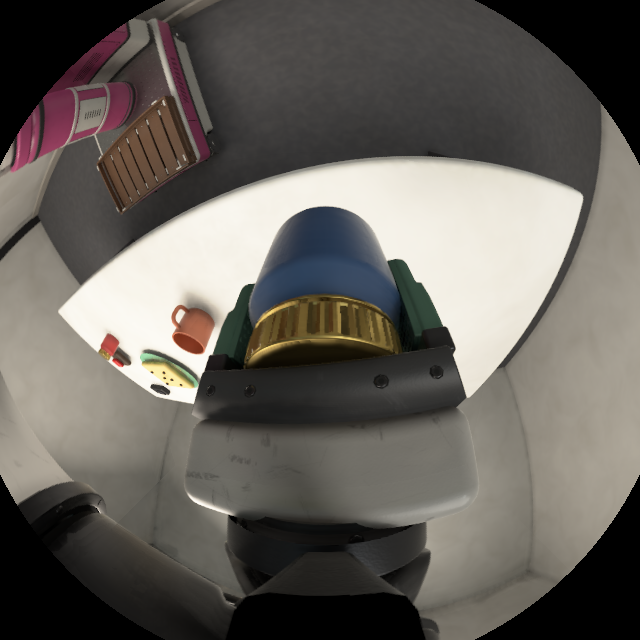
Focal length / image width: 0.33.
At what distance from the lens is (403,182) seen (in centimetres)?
23.8

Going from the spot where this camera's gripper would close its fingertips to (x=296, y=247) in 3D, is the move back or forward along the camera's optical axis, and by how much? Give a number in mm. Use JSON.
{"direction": "back", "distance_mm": 43}

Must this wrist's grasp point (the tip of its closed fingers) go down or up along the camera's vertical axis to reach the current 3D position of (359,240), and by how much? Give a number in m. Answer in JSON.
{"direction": "up", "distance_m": 0.021}

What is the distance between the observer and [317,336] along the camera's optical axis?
0.061 meters

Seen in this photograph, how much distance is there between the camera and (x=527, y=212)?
21.6 cm

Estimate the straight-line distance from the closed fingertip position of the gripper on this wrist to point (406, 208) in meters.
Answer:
0.237

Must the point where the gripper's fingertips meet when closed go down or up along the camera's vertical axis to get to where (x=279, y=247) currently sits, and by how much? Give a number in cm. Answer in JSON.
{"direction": "up", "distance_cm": 1.9}

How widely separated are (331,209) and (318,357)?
0.090m

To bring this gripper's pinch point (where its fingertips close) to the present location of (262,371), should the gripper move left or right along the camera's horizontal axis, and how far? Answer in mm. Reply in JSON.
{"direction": "left", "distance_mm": 24}

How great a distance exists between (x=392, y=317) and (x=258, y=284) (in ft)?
0.197

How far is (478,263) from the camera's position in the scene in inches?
12.52

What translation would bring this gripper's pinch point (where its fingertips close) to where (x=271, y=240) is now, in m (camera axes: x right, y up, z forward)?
(-0.082, 0.113, 0.194)

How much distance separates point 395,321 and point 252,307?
6.6cm

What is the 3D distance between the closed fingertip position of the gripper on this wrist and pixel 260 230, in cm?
24.1

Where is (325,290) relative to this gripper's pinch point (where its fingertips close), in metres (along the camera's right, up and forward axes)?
(-0.001, -0.005, -0.054)

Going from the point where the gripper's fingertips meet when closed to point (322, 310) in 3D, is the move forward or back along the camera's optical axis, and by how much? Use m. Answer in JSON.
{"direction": "back", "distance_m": 0.064}

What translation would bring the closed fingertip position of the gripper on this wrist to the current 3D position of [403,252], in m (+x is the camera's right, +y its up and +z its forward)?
(0.136, 0.096, 0.195)

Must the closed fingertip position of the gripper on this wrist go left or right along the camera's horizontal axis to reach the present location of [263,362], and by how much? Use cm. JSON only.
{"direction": "left", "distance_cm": 2.3}

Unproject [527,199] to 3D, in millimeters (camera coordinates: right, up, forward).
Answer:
(356, 207, 199)

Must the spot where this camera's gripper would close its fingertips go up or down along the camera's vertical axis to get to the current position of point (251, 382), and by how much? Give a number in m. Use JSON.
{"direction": "down", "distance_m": 0.037}
